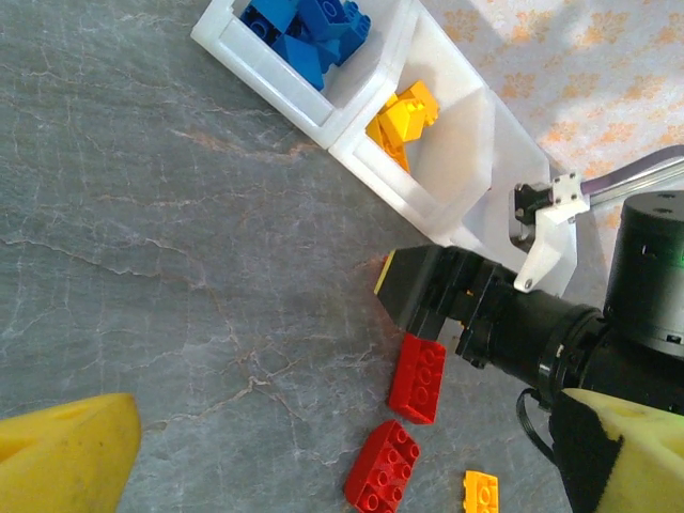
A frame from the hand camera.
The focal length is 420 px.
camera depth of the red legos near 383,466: 275 millimeters.
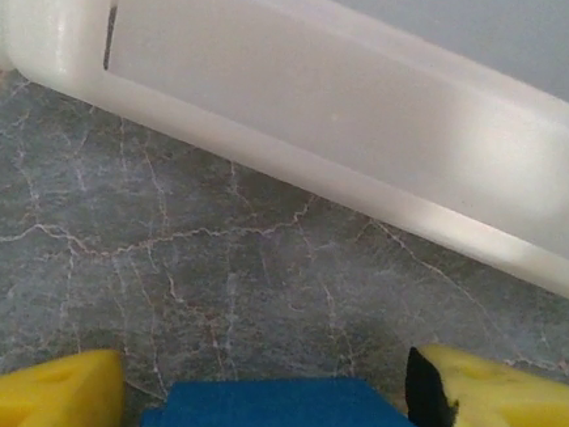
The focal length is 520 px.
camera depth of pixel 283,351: 106 millimeters.
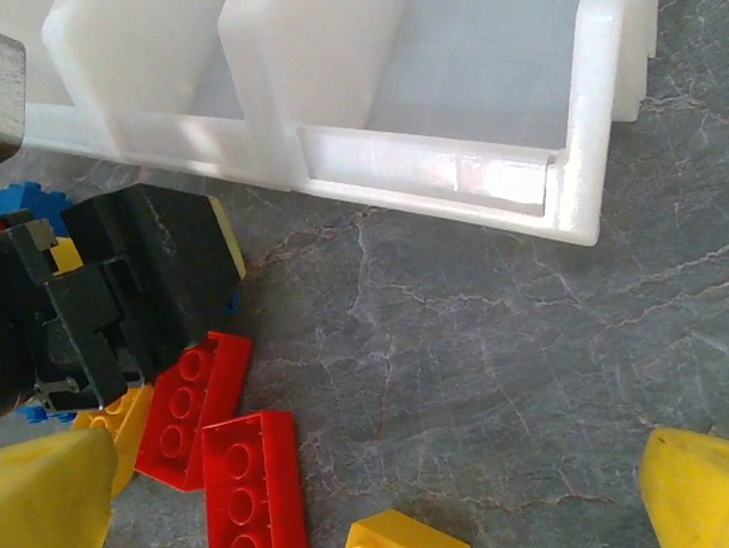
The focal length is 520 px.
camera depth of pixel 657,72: 181 millimeters.
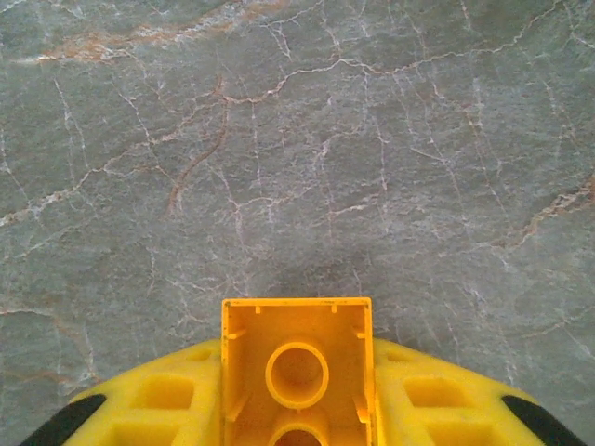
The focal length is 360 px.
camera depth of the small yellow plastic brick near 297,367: 86 millimeters.
